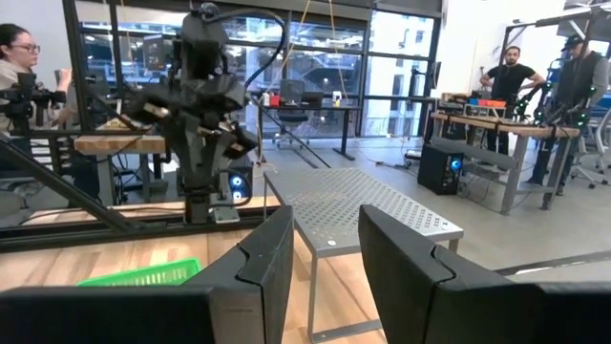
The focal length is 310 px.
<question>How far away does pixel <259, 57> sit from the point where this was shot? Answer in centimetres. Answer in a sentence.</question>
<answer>Pixel <259, 57> sits 418.8 cm from the camera.</answer>
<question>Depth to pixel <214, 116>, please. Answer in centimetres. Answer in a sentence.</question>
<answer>Along the camera's viewing axis, pixel <214, 116> is 45.8 cm out.</answer>
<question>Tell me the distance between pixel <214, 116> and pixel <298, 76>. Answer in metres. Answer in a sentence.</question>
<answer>In the real scene, pixel <214, 116> and pixel <298, 76> are separated by 4.124 m, point to point.</answer>
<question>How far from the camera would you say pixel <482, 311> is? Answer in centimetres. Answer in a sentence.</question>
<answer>Measured from the camera, pixel <482, 311> is 4.8 cm away.</answer>
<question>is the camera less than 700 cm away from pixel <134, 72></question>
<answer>Yes.</answer>
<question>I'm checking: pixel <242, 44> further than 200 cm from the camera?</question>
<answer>Yes.</answer>
